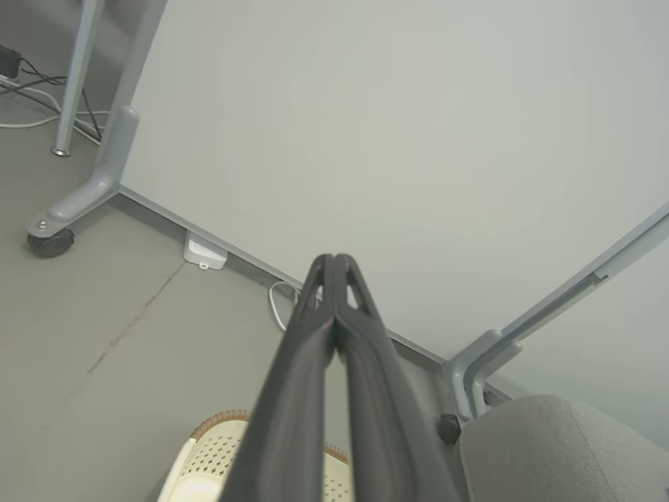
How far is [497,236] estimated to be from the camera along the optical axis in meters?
0.712

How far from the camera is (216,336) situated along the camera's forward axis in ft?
2.240

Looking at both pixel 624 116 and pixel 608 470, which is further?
pixel 624 116

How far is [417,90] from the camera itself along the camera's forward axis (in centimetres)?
57.1

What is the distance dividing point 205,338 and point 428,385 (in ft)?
2.012

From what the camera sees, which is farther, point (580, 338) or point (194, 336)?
point (580, 338)

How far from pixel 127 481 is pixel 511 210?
0.779m

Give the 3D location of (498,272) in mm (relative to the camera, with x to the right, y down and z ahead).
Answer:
(374, 49, 763)

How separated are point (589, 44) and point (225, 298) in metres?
0.825

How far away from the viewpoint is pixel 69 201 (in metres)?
0.610

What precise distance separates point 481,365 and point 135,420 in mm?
816

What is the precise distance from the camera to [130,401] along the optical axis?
519mm

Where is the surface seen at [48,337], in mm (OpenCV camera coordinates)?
(-435, 131, 515)

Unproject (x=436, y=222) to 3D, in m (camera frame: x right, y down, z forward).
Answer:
(0.215, -0.060, 0.706)

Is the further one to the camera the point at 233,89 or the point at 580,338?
the point at 580,338

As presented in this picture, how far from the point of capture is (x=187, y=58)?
572 mm

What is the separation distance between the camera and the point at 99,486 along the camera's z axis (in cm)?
43.0

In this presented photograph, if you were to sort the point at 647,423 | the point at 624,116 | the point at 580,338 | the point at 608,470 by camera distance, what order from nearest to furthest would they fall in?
the point at 608,470 < the point at 624,116 < the point at 580,338 < the point at 647,423

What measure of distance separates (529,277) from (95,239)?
3.062 ft

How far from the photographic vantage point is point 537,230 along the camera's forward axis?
697 mm

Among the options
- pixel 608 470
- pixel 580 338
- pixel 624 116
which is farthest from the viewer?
pixel 580 338

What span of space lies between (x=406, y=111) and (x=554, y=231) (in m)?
0.407

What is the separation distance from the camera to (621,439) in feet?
1.756
